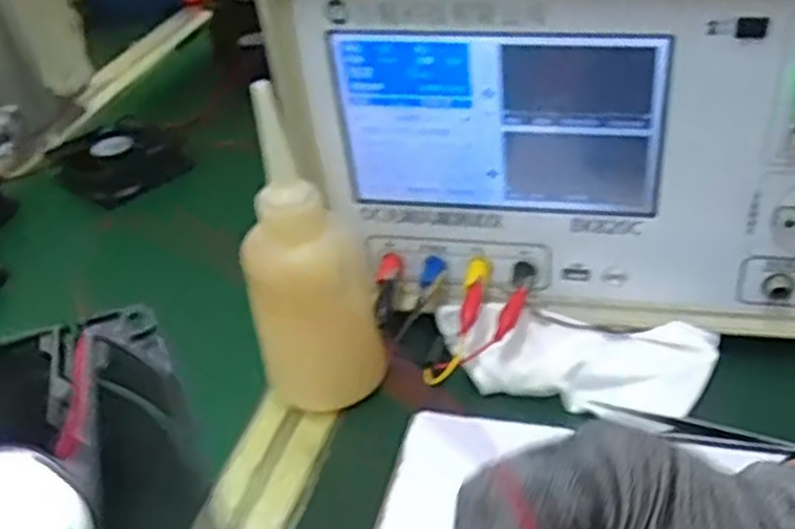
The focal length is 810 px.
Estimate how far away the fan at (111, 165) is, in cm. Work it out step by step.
Opposite edges: (61, 185), (173, 132)
True span ≈ 9.5 cm
Apparent span = √((173 − 61)² + (185 − 132)²) = 124 px
Distance from the camera = focal length × true span / apparent span = 810 × 9.5 / 124 = 62.1 cm
